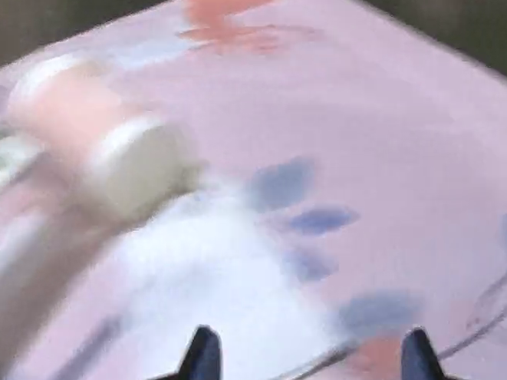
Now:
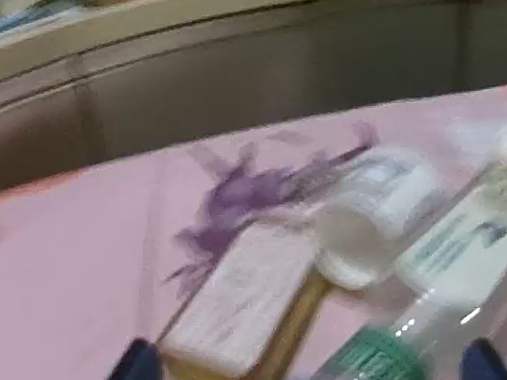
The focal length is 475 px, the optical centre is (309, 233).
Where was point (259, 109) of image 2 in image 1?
out of view
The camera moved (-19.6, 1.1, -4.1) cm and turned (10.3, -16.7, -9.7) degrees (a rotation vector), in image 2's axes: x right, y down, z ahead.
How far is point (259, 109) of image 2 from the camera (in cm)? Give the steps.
In image 1: out of view, so can't triangulate
Estimated depth ~ 70.6 cm
